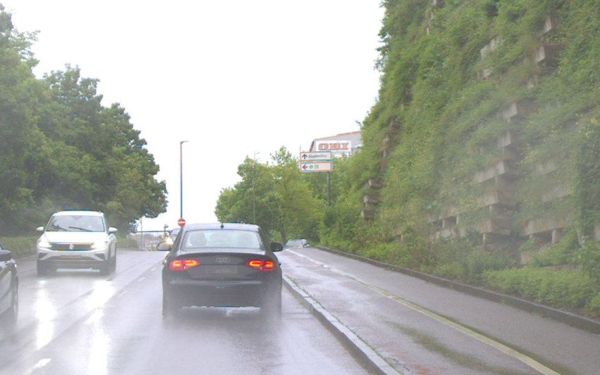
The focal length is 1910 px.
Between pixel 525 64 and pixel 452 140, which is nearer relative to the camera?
pixel 525 64

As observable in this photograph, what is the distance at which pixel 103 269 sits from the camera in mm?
48539

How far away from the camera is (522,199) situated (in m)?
38.8

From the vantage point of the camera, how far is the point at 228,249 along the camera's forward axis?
1062 inches

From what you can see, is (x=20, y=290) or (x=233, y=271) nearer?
(x=20, y=290)

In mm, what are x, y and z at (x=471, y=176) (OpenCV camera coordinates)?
(3914, -247, 43952)

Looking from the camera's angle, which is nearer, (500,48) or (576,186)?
(576,186)

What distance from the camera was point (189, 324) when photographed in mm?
26806

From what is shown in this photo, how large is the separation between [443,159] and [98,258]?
955 centimetres

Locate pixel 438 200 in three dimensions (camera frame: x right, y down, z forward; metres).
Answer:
(3.56, 0.34, 49.17)

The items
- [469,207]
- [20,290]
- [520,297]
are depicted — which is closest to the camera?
[20,290]

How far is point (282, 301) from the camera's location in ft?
88.4

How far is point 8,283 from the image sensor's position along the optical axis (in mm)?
23723

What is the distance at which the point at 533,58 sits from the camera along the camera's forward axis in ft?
137

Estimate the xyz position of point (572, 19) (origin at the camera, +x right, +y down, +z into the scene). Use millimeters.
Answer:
(5525, -3381, 39086)

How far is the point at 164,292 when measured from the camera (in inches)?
1052

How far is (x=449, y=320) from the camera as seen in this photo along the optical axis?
24087 mm

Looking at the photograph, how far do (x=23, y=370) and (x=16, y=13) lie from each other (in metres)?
34.6

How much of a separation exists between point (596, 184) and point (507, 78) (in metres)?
17.1

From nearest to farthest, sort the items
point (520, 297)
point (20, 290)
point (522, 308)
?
point (20, 290) → point (522, 308) → point (520, 297)

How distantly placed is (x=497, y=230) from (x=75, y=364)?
20769 millimetres

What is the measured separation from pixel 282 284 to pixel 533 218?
41.3 feet

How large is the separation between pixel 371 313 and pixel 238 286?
84.4 inches
